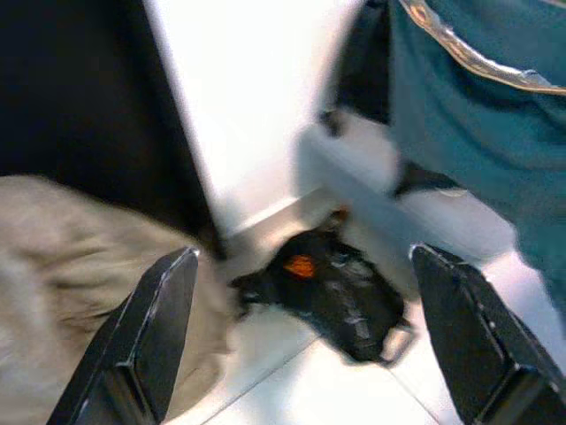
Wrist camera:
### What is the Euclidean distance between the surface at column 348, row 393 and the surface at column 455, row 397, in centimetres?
Roughly 82.8 centimetres

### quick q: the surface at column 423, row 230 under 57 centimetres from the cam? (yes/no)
No

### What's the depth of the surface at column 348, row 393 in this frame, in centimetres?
Roughly 82.0 centimetres

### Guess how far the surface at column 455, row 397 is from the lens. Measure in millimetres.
Roughly 85 millimetres

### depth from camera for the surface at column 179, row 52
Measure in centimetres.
Roughly 64.1 centimetres

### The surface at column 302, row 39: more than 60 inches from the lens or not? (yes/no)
No

